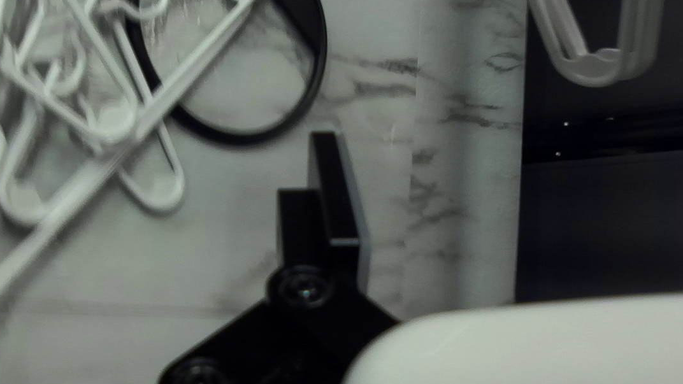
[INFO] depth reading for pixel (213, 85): 15.5 inches
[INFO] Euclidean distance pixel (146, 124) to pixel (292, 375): 11.0 inches
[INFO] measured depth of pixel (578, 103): 31.2 inches
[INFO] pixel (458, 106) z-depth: 22.5 inches
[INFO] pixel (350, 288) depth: 4.1 inches
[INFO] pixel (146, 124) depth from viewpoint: 13.9 inches
